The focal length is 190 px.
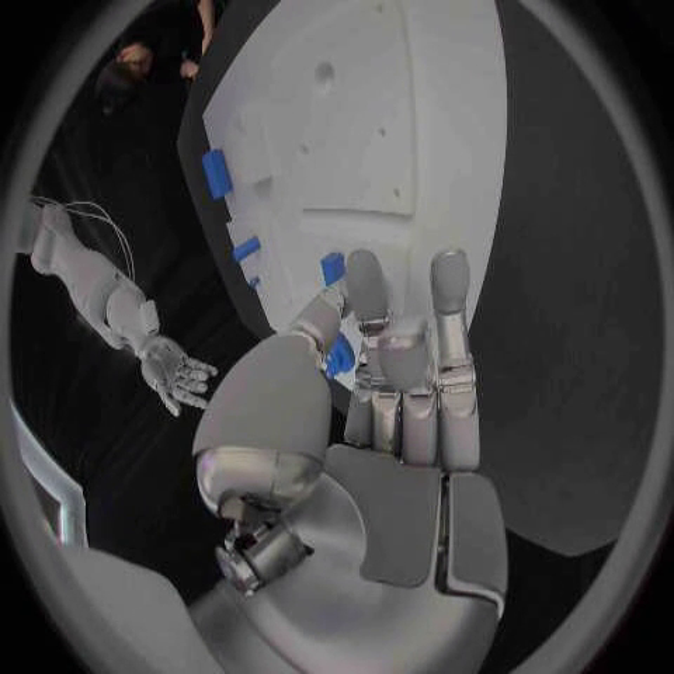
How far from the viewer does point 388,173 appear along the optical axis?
101mm

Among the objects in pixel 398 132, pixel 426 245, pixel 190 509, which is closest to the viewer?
pixel 398 132

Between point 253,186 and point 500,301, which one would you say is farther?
point 253,186

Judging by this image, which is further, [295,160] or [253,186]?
[253,186]

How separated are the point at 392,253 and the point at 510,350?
0.11 meters

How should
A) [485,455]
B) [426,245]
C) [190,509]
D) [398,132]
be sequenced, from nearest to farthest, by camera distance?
[398,132], [426,245], [485,455], [190,509]

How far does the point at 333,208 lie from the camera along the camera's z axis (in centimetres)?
14.1

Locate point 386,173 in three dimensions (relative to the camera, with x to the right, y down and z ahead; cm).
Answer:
(2.9, -8.3, 10.2)

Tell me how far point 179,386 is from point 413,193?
0.46 m

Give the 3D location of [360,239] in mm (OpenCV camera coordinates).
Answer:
(16, -62, 142)

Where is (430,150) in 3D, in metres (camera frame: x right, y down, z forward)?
(0.052, -0.086, 0.083)

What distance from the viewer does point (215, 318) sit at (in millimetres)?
1159

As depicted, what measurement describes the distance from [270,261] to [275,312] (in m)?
0.12

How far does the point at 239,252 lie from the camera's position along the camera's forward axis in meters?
0.22

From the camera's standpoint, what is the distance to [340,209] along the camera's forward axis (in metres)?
0.14

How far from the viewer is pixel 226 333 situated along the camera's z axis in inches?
44.47

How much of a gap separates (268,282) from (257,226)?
8.0 cm

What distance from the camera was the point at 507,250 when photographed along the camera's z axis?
0.08 meters

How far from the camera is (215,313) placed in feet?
3.80

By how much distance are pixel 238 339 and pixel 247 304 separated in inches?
26.77

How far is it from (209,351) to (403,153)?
1295 millimetres

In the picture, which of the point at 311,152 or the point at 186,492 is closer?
the point at 311,152

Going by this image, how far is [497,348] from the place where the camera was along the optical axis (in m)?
0.12
